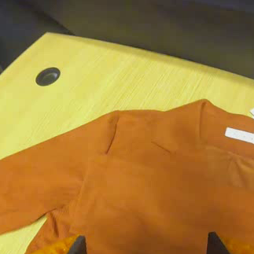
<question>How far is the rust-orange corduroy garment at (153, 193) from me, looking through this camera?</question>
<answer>318 mm.</answer>
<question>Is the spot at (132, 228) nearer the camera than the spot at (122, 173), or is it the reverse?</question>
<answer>The spot at (132, 228).</answer>
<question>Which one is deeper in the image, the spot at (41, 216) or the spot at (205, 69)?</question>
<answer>The spot at (205, 69).</answer>
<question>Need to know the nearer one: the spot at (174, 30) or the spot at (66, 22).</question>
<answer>The spot at (174, 30).</answer>
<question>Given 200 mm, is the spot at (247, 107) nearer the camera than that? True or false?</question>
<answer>False.</answer>
